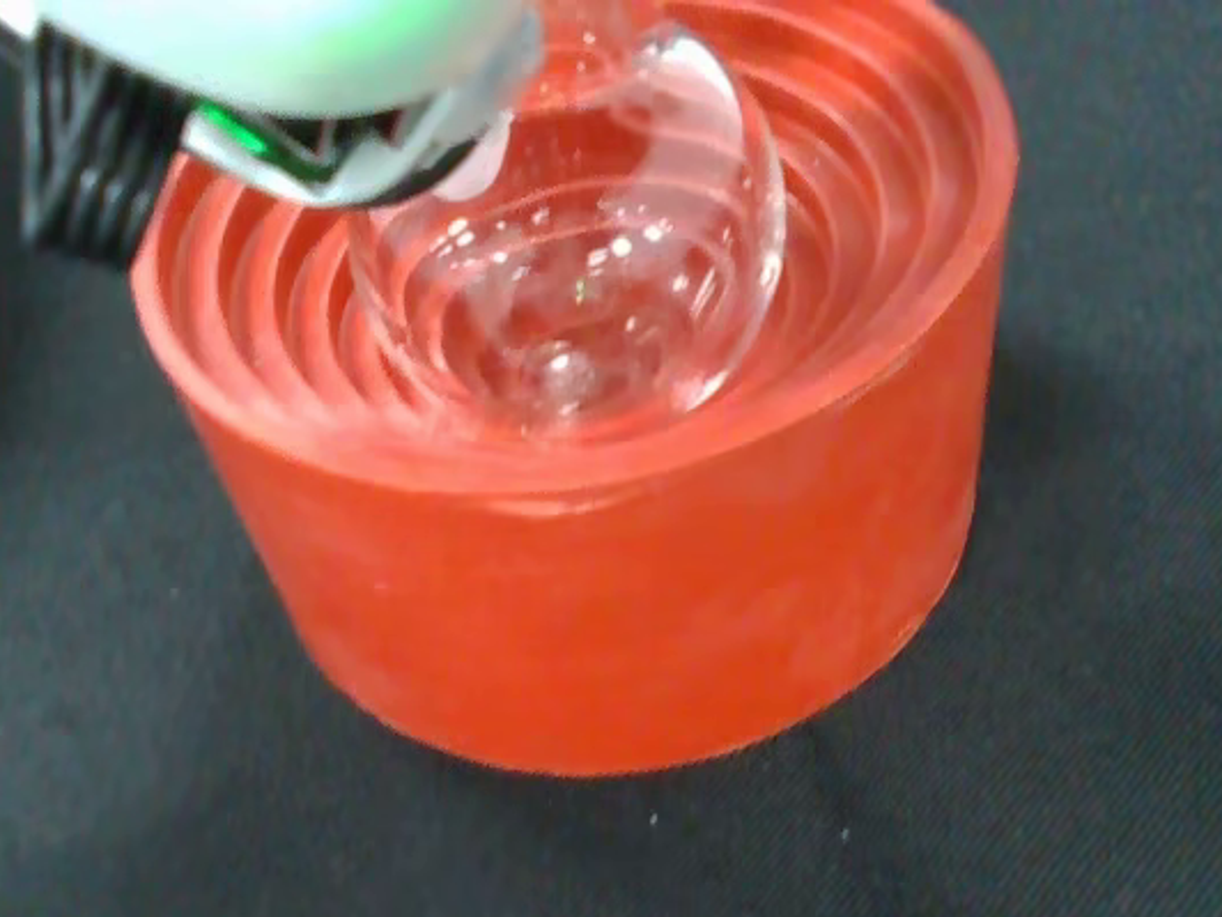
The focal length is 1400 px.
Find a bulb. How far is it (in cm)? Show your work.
Pixel: (579, 286)
Edge pixels: (454, 394), (735, 82)
Size in the image = sqrt((735 - 454)^2 + (394 - 82)^2) = 420 px
True size: about 4.5 cm
Depth = focal length * true size / size in the image = 1400 * 4.5 / 420 = 15.0 cm
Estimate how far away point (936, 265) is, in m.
0.14
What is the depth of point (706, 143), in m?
0.15
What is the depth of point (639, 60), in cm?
14.7
